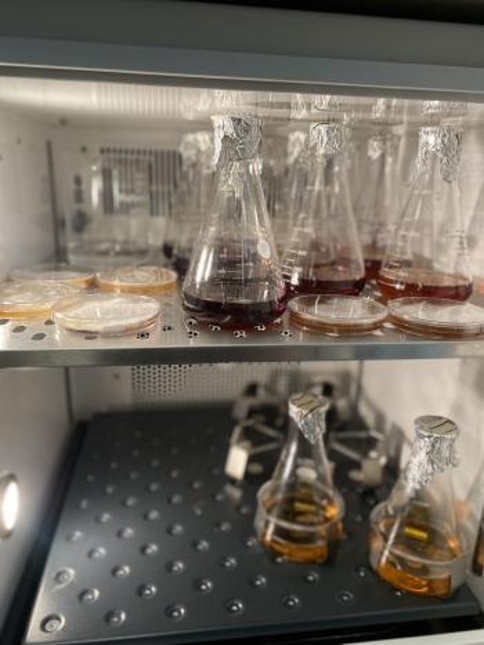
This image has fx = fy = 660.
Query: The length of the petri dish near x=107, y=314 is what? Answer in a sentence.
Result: At its longest, the petri dish near x=107, y=314 measures roughly 84 mm.
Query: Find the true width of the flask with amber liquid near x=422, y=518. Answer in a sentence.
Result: To grasp the flask with amber liquid near x=422, y=518, the gripper must open about 83 mm.
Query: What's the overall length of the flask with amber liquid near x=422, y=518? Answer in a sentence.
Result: Measured along its longest side, the flask with amber liquid near x=422, y=518 is about 172 mm.
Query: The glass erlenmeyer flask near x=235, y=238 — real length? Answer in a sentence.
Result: The span of the glass erlenmeyer flask near x=235, y=238 along its longest direction is 182 mm.
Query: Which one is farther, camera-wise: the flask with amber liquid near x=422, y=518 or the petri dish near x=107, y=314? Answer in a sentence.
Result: Of the two, the flask with amber liquid near x=422, y=518 and the petri dish near x=107, y=314, the farther is the flask with amber liquid.
